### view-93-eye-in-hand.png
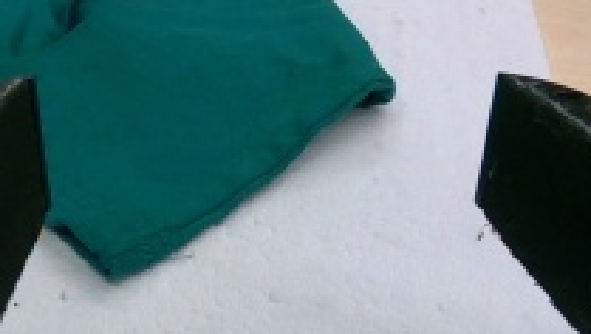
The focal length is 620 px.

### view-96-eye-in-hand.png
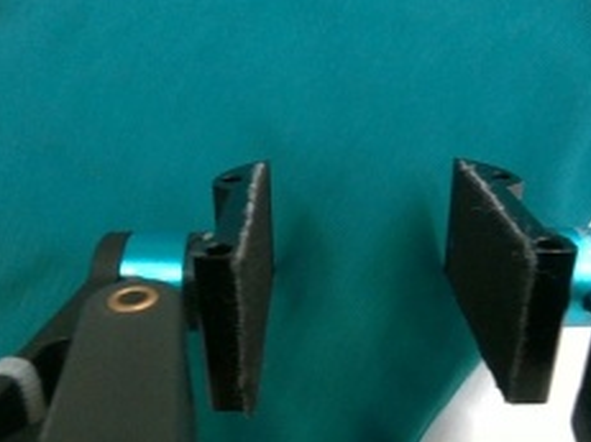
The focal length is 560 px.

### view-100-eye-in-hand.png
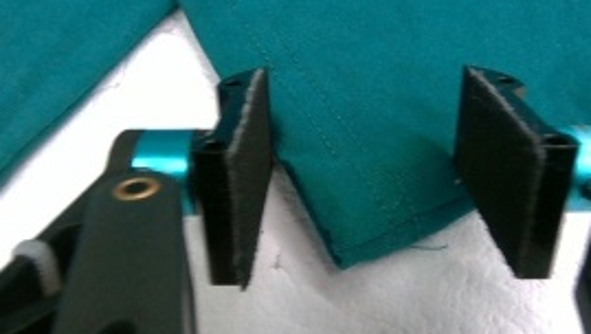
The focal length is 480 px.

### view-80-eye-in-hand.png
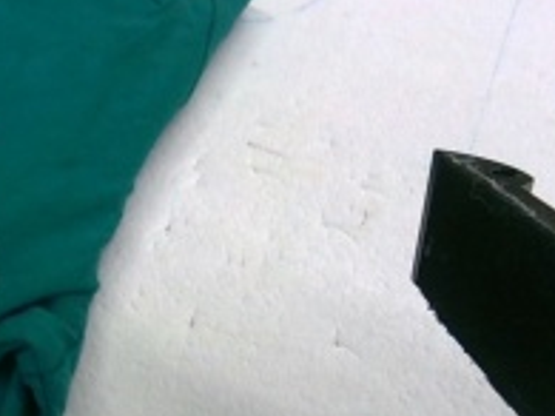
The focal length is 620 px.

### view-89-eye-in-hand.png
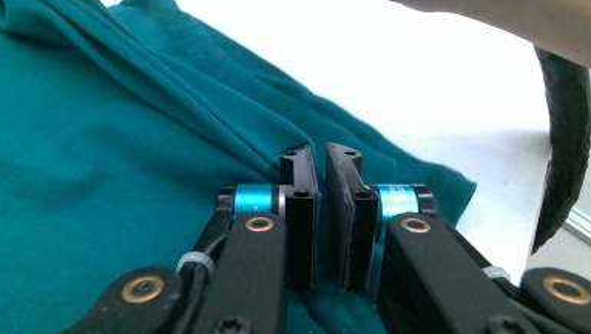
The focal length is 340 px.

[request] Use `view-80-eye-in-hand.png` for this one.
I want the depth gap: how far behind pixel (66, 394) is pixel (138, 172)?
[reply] 2.0 inches.
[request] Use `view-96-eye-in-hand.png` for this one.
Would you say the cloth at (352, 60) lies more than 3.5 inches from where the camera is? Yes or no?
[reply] Yes.
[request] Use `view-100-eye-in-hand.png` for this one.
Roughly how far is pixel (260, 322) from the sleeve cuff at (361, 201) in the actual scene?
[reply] 1.2 inches.
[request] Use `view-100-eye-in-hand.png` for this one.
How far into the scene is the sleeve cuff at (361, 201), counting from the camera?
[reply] 4.0 inches.
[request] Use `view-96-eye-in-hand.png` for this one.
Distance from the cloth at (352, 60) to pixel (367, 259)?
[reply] 2.5 inches.
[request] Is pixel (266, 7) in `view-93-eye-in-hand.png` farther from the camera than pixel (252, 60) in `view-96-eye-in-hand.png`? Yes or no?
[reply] Yes.
